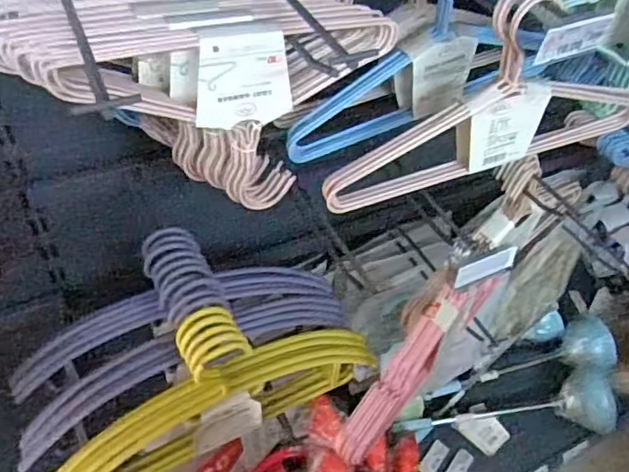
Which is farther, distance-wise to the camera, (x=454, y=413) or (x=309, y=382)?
(x=454, y=413)

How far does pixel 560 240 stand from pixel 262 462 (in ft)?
2.42

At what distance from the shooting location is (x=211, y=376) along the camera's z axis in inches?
25.02

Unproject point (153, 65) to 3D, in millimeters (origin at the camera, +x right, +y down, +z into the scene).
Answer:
(-142, -152, 532)

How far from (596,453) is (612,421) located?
0.367ft

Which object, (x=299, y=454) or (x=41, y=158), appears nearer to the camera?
(x=41, y=158)

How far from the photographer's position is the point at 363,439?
0.68 meters

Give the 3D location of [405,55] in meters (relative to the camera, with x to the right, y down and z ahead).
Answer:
(0.104, -0.205, 0.652)

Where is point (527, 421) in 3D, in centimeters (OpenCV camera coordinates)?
(55.0, 47.8, 149.2)

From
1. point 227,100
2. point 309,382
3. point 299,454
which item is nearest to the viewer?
point 227,100

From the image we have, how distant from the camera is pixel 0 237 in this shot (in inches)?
31.31

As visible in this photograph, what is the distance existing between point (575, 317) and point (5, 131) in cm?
135.7

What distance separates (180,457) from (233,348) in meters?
0.17

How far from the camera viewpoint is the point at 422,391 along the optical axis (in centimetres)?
137.1

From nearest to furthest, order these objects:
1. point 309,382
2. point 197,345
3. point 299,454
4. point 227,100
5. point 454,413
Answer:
point 227,100
point 197,345
point 309,382
point 299,454
point 454,413

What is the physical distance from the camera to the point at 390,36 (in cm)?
54.4

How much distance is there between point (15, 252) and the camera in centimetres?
82.3

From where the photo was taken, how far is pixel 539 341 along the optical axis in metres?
1.57

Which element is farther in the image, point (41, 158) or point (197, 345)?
point (41, 158)

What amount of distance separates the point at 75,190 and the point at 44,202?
0.04m

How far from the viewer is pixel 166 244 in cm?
68.1

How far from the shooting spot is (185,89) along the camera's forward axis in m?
0.51

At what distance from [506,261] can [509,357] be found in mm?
1060
